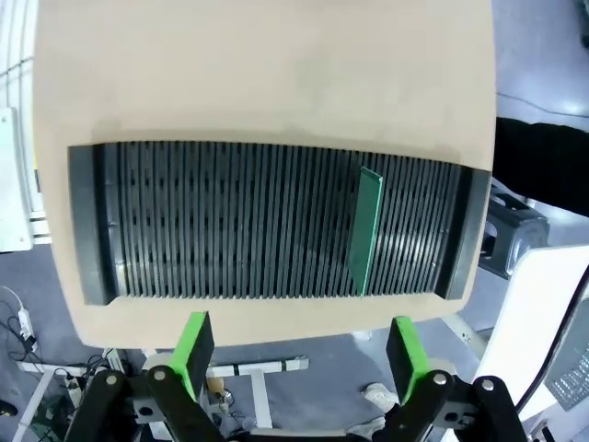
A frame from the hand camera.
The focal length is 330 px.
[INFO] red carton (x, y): Not found
[INFO] depth of the black rack seen at 229,221: 13.6 in
[INFO] the spot at 401,189 camera depth: 14.6 in
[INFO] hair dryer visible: NO
